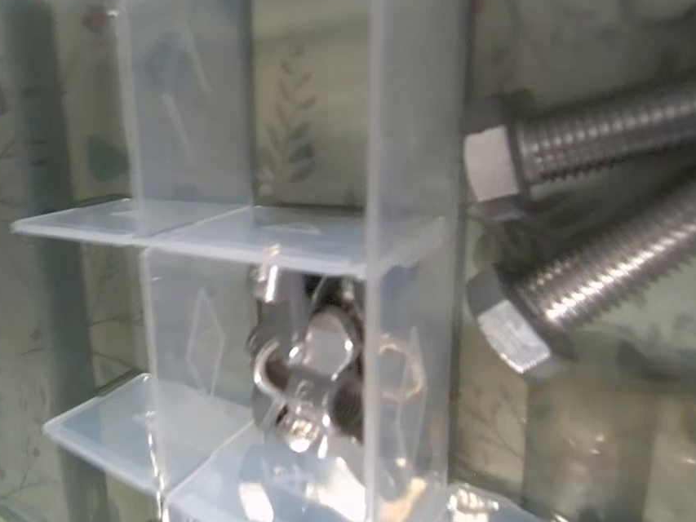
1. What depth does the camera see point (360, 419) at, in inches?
Approximately 6.4 in
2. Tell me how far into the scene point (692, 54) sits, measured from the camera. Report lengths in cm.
Approximately 13.7 cm
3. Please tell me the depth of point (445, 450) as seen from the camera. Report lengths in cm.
Approximately 17.4 cm
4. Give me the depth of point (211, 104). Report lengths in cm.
Approximately 16.2 cm
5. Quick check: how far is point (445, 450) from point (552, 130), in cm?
Approximately 8.8 cm
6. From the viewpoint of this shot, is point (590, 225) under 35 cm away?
Yep
